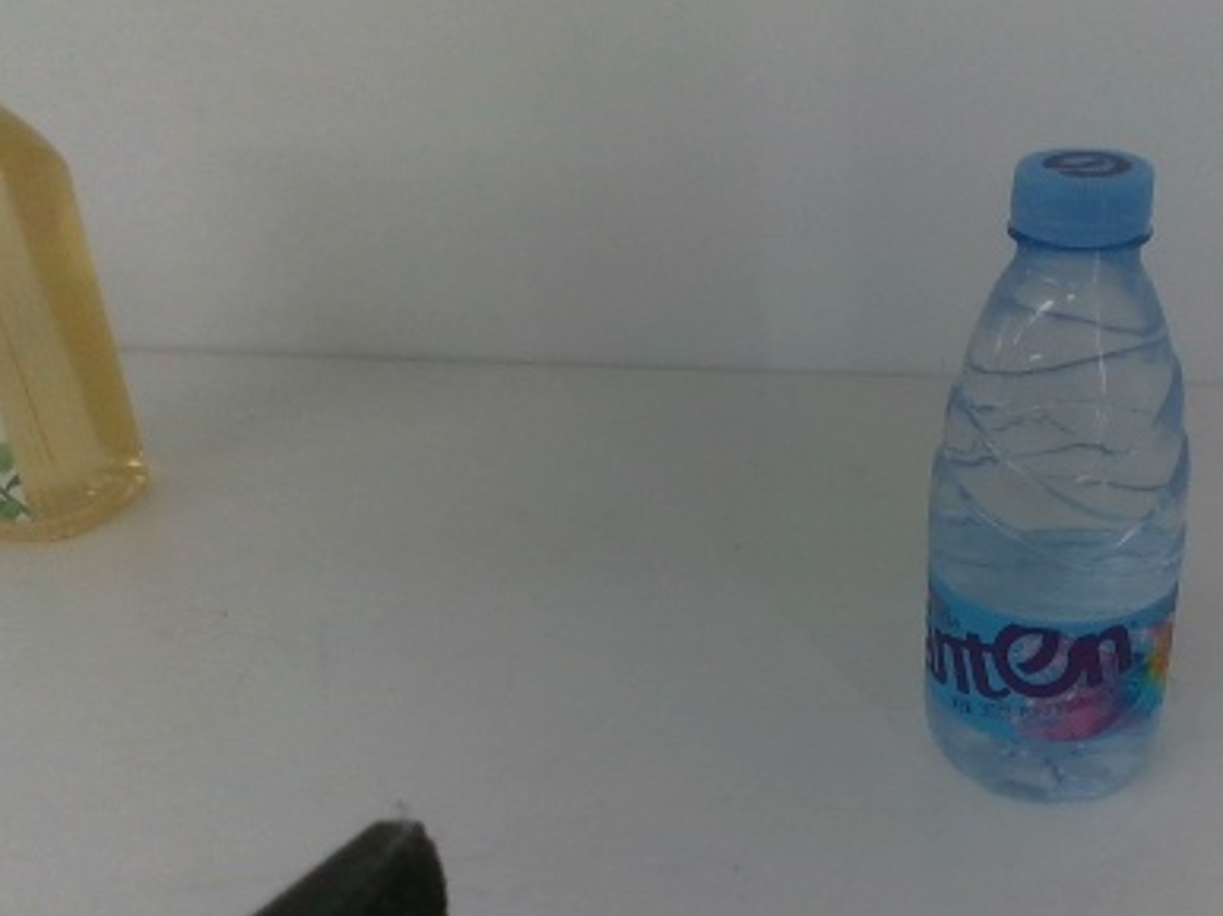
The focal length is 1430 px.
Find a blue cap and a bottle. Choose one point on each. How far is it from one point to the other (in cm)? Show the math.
Blue cap: at (1082, 194), depth ≈ 31.2 cm
Bottle: at (1059, 470), depth ≈ 33.7 cm
Difference across the image ≈ 5.8 cm
Depth difference = 33.7 − 31.2 = 2.5 cm
Distance = √(difference across the image² + depth difference²) = √(5.8² + 2.5²) = 6.3 cm
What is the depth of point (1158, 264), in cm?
59.6
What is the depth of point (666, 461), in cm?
56.4
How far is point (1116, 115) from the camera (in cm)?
56.6
